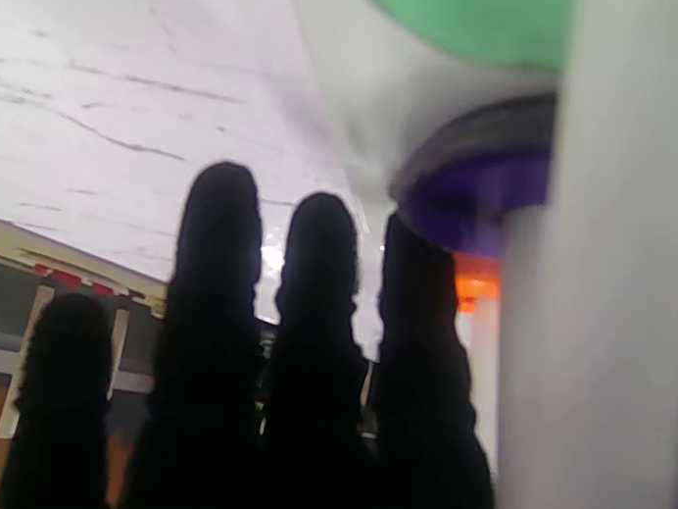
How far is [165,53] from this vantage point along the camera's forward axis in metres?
0.150

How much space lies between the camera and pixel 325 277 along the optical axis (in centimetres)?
11.8

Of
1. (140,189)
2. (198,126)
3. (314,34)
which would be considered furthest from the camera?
(140,189)

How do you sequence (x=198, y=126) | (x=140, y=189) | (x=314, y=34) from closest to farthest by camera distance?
1. (x=314, y=34)
2. (x=198, y=126)
3. (x=140, y=189)

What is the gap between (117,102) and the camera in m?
0.176

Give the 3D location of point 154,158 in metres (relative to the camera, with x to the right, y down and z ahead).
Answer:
(-0.074, -0.038, 0.210)

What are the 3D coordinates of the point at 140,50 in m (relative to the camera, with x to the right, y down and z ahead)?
(-0.057, -0.058, 0.150)

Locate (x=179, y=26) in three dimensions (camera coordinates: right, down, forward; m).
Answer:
(-0.043, -0.061, 0.141)

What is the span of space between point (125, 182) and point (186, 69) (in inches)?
3.72

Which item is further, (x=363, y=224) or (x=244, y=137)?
(x=363, y=224)

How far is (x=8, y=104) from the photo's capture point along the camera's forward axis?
18.4 cm

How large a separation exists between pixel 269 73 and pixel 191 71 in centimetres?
2.4

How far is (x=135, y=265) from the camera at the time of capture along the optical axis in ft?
1.154

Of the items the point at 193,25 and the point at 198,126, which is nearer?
the point at 193,25

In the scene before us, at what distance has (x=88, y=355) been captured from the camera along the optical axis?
0.118m

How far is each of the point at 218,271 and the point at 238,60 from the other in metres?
0.074

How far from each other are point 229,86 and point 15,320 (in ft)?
1.938

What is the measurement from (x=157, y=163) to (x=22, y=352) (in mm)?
535

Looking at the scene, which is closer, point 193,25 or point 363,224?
point 193,25

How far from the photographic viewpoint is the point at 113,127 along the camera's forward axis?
191 mm

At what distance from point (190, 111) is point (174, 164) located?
0.041m

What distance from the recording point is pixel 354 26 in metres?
0.132

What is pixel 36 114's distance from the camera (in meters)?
0.188
